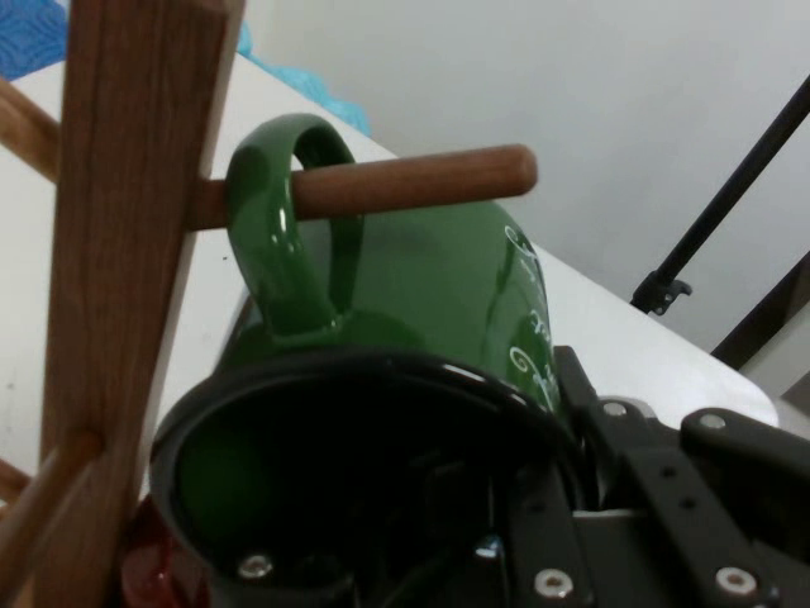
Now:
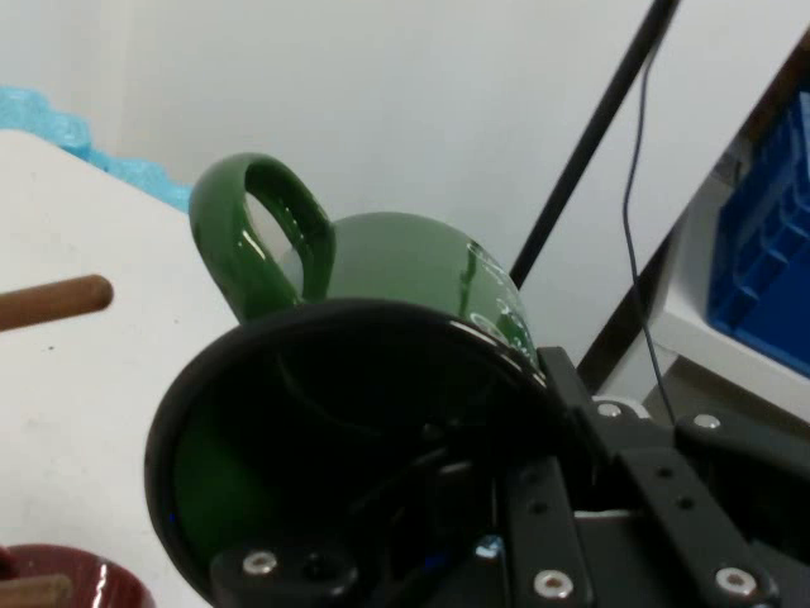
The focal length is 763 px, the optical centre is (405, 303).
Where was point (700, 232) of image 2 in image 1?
out of view
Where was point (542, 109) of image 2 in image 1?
[743, 30]
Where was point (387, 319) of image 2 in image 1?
moved
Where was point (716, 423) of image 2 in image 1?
on the gripper
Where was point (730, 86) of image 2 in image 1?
out of view
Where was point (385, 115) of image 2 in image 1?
[557, 29]
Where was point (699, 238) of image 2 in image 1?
out of view
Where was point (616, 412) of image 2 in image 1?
on the gripper
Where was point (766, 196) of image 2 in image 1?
out of view
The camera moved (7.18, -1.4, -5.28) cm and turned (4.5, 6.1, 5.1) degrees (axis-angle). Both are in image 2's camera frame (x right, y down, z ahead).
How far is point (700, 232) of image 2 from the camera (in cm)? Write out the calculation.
Same point in image 1: out of view, so can't triangulate
Depth: about 118.5 cm
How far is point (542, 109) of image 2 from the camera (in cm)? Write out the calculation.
Same point in image 1: (743, 30)
Lens distortion: small
Without the rotation = (743, 30) rotated by (-4.5, -6.1, -5.1) degrees = (622, 81)
Disparity in x = 622 - 542 = 80 px
Pixels from centre = 622 - 405 = 217 px
Depth = (focal length * move right - pixels from centre * move ahead) / disparity = (763 * 7.18 - 217 * (-5.28)) / 80 = (5478.34 - (-1145.76)) / 80 = 6624.1 / 80 = 82.8 cm
